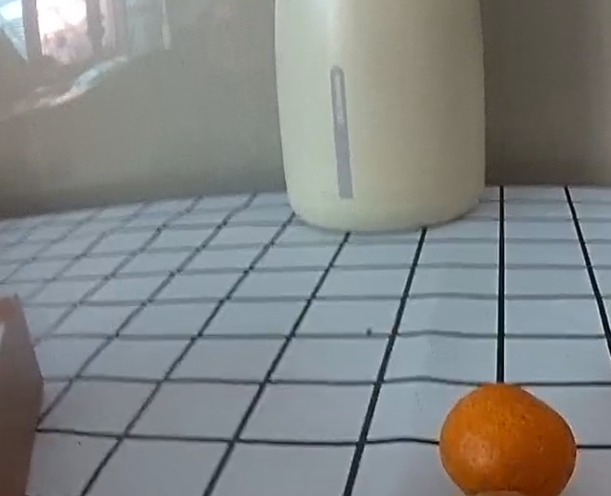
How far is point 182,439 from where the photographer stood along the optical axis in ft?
0.824

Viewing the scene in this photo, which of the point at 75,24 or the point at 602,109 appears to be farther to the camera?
the point at 75,24

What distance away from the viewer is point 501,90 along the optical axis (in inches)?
20.36

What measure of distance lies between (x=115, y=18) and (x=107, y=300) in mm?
307

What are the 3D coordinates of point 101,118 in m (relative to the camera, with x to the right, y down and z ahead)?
(-0.189, -0.123, 0.618)

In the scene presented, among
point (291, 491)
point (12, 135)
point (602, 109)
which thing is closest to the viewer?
point (291, 491)

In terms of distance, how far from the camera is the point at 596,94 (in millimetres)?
498

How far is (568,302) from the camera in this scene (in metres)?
0.314

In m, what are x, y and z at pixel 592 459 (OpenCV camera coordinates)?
(0.093, 0.067, 0.204)

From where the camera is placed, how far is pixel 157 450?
0.247 meters

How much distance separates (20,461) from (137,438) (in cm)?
4.7

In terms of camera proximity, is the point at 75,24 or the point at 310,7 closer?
the point at 310,7

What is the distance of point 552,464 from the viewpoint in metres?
0.171

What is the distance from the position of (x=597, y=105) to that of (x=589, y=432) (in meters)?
0.356

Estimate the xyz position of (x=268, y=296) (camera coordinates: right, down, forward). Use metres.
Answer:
(-0.019, 0.025, 0.364)

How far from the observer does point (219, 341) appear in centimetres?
32.4

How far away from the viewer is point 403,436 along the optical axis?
0.233 metres

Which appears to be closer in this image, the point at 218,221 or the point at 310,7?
the point at 310,7

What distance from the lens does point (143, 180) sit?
0.625 metres

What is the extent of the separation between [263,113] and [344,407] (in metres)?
0.366

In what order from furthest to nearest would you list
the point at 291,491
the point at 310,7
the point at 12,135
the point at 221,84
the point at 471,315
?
the point at 12,135 > the point at 221,84 > the point at 310,7 > the point at 471,315 > the point at 291,491

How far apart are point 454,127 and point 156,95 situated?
0.948 ft

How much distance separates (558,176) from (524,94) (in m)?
0.071
